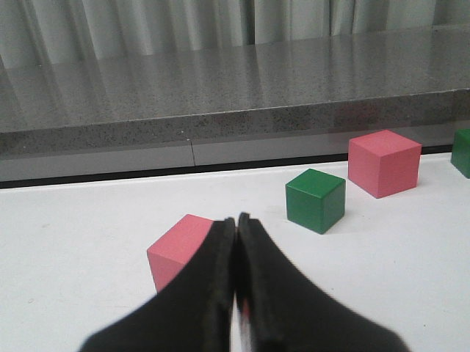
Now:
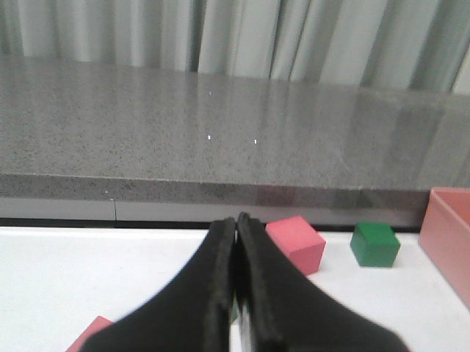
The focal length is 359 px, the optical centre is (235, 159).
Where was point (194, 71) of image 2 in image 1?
[252, 44]
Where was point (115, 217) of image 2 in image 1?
[194, 163]
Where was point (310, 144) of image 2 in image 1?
[386, 69]
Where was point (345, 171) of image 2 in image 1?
[432, 81]
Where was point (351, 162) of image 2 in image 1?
[437, 74]
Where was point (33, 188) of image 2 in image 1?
[116, 137]
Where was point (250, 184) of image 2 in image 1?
[325, 103]
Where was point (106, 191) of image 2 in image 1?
[182, 131]
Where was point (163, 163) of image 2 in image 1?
[232, 101]
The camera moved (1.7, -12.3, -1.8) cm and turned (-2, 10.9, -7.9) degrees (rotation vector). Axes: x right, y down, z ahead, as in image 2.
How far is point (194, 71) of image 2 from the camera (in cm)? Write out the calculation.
In image 1: (252, 44)
Lens distortion: small
Without the rotation = (252, 44) rotated by (2, -10.9, 7.9) degrees = (200, 28)
Parallax in y = 28 - 71 = -43 px
Pixels from centre = 28 - 159 = -131 px
Depth = (focal length * move down - pixels from centre * move ahead) / parallax = (359 * (-12.3) - (-131) * (-1.8)) / (-43) = (-4415.7 - 235.8) / (-43) = -4651.5 / (-43) = 108.2 cm
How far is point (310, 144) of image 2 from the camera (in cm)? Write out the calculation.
In image 1: (386, 69)
Lens distortion: small
Without the rotation = (386, 69) rotated by (2, -10.9, 7.9) degrees = (323, 78)
Parallax in y = 78 - 144 = -66 px
Pixels from centre = 78 - 159 = -81 px
Depth = (focal length * move down - pixels from centre * move ahead) / parallax = (359 * (-12.3) - (-81) * (-1.8)) / (-66) = (-4415.7 - 145.8) / (-66) = -4561.5 / (-66) = 69.1 cm
